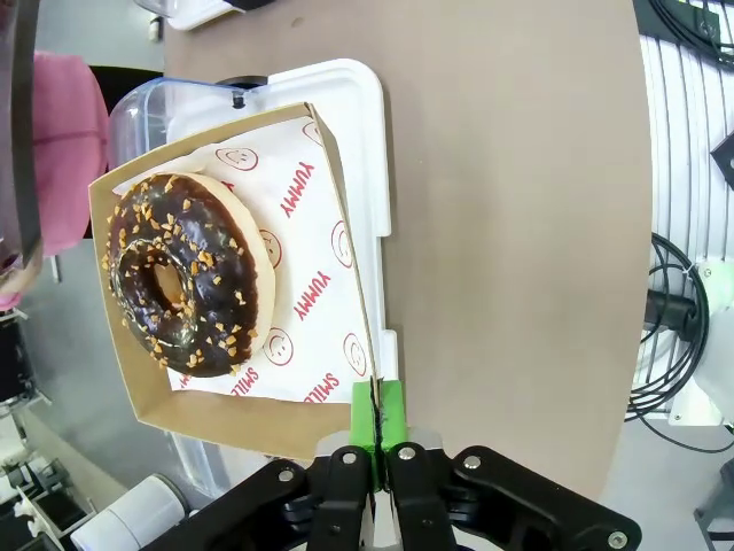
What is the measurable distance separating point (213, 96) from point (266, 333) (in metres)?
0.309

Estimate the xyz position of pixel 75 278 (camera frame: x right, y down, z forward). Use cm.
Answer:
(-206.9, -1.7, 244.9)

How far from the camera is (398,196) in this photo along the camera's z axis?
0.411 metres

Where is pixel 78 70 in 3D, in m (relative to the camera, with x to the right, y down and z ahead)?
(-0.487, -0.356, 0.517)

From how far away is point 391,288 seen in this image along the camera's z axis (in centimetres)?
44.0

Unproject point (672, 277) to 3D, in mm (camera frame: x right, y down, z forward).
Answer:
(387, -5, 424)

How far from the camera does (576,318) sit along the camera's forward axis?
1.208ft

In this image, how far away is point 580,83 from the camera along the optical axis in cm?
31.2

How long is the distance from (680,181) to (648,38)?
18.7 cm

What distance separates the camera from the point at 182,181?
14.4 cm

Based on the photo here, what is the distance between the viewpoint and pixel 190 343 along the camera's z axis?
15.6 cm

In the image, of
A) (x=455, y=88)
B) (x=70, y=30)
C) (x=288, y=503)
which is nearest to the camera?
(x=288, y=503)

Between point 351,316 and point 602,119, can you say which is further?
point 602,119

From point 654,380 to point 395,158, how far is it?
1.460 ft

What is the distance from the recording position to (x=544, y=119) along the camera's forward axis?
33.6 centimetres

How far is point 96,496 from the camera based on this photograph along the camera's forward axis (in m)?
3.637

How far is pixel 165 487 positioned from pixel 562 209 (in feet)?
9.983

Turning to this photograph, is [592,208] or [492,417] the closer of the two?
[592,208]

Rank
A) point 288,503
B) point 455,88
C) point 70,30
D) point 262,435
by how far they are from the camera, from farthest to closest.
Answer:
point 70,30
point 455,88
point 262,435
point 288,503

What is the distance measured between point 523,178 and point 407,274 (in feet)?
0.501

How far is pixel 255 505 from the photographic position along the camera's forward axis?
8.5 centimetres

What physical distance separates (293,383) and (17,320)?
16.180 feet

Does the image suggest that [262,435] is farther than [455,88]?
No
